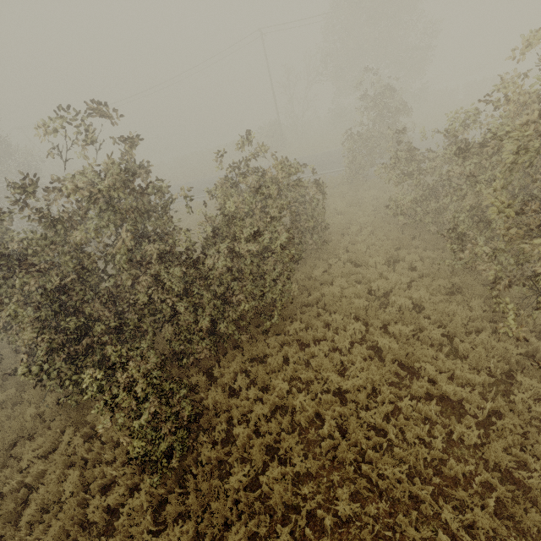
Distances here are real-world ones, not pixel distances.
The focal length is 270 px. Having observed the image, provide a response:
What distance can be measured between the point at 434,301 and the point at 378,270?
7.81 feet

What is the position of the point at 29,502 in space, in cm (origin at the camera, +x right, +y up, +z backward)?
(-611, -587, -684)

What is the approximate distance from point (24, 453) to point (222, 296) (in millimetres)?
7365

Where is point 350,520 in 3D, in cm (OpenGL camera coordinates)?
(152, -475, -514)

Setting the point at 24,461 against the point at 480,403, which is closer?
the point at 480,403

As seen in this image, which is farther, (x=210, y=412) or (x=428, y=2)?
(x=428, y=2)

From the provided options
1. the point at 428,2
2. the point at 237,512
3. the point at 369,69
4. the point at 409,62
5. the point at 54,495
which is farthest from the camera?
the point at 428,2

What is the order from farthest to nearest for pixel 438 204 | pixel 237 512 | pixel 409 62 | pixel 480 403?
pixel 409 62
pixel 438 204
pixel 480 403
pixel 237 512

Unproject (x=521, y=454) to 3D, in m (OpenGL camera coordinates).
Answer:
(4.78, -3.51, -5.16)

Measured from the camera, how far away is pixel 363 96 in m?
17.0

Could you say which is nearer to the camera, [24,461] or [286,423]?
[286,423]

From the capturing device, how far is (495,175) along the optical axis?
283 inches

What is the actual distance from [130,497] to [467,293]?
411 inches

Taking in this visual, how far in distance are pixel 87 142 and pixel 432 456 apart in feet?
35.6

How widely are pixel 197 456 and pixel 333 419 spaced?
11.4 feet

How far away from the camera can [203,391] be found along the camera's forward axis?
8.00 meters

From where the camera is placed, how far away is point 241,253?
8.69 m

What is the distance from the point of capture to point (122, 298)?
8.85 m

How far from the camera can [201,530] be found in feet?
18.0

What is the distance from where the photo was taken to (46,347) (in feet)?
20.8

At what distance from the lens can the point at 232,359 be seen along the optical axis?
28.8 feet

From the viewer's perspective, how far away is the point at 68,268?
7195 millimetres
